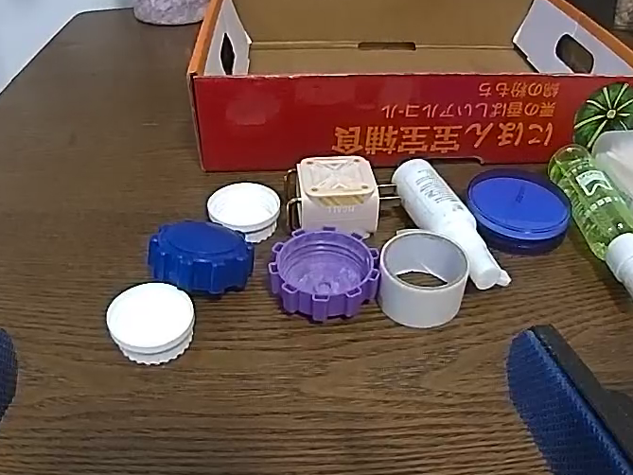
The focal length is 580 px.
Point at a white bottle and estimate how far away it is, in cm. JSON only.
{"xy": [434, 207], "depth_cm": 30.4}
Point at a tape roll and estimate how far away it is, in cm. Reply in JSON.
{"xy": [413, 306], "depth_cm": 25.7}
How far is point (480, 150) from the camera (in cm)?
37.6
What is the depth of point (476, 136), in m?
0.369
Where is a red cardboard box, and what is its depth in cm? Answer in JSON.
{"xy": [324, 96], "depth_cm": 35.3}
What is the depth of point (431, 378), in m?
0.238
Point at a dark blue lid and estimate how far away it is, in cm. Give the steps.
Pixel: (208, 258)
Endpoints: (149, 250), (253, 264)
Apparent size = sqrt((253 - 149)**2 + (264 - 250)**2) = 105 px
Physical size ~ 5.1 cm
Distance = focal length * physical size / apparent size = 580 * 5.1 / 105 = 28.2 cm
